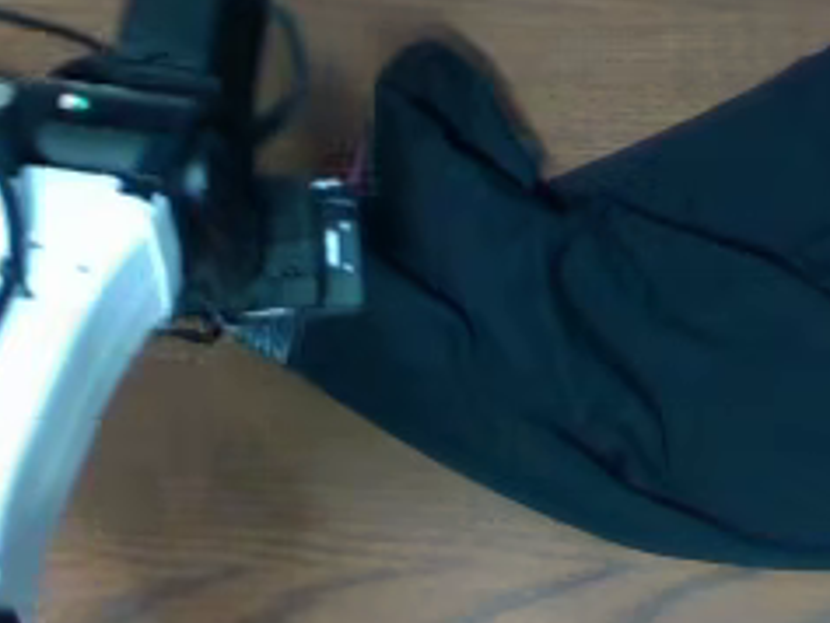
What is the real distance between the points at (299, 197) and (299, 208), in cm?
0.5
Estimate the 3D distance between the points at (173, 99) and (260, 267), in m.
0.17
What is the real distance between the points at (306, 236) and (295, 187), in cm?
2.4
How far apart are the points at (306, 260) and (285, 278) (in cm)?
1.3
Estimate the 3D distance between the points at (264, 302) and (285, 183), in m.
0.06
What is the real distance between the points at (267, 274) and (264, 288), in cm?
0.7
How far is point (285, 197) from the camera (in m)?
0.76
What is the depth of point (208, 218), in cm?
59.5
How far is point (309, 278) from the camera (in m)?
0.75
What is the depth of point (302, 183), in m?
0.76
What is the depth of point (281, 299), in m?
0.75
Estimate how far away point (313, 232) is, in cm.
75.6
